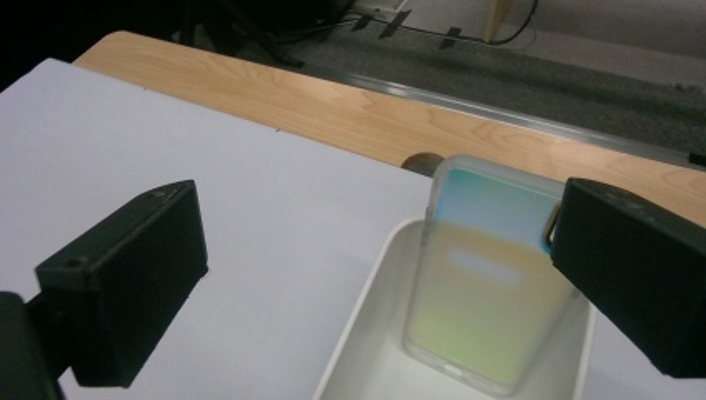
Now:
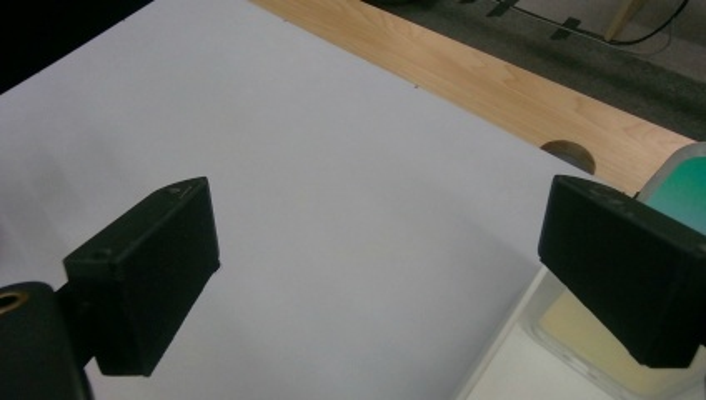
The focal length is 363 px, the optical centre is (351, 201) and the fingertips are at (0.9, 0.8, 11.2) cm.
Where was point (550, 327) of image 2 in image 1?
[422, 342]
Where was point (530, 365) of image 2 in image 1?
[409, 383]
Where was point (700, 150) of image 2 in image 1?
[460, 163]
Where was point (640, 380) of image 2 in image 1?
[504, 371]
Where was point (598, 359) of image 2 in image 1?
[467, 360]
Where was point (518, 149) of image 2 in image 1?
[377, 171]
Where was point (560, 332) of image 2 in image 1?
[432, 345]
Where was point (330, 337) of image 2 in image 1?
out of view
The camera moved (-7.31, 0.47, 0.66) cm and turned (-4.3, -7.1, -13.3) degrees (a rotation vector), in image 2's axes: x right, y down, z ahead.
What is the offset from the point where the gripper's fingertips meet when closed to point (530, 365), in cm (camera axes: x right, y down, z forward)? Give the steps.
Same point in image 1: (409, 383)
Lens distortion: small
Without the rotation = (409, 383) rotated by (4.3, 7.1, 13.3) degrees = (413, 367)
Disparity in x = 413 - 530 = -117 px
Pixels from centre = 413 - 351 = 62 px
Depth = (focal length * move right - pixels from centre * move ahead) / disparity = (363 * (-7.31) - 62 * 0.66) / (-117) = (-2653.53 - 40.92) / (-117) = -2694.45 / (-117) = 23.0 cm
Right of the camera ≈ 11.5 cm
Down from the camera ≈ 10.6 cm
From the fingertips = (right, down, depth) - fingertips = (11.5, 10.6, 23.0) - (0.9, 0.8, 11.2) = (10.6, 9.8, 11.8) cm
Is that point where the fingertips would close? no
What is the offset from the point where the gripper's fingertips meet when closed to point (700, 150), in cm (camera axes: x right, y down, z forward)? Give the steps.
Same point in image 1: (460, 163)
Lens distortion: small
Without the rotation = (460, 163) rotated by (4.3, 7.1, 13.3) degrees = (522, 166)
Disparity in x = 522 - 700 = -178 px
Pixels from centre = 522 - 351 = 171 px
Depth = (focal length * move right - pixels from centre * move ahead) / disparity = (363 * (-7.31) - 171 * 0.66) / (-178) = (-2653.53 - 112.86) / (-178) = -2766.39 / (-178) = 15.5 cm
Right of the camera = (x - centre x) * depth / focal length = (700 - 351) * 15.5 / 363 = 14.9 cm
Down from the camera = (y - centre y) * depth / focal length = (150 - 201) * 15.5 / 363 = -2.2 cm
From the fingertips = (right, down, depth) - fingertips = (14.9, -2.2, 15.5) - (0.9, 0.8, 11.2) = (14.0, -3.0, 4.3) cm
Is that point where the fingertips would close? no
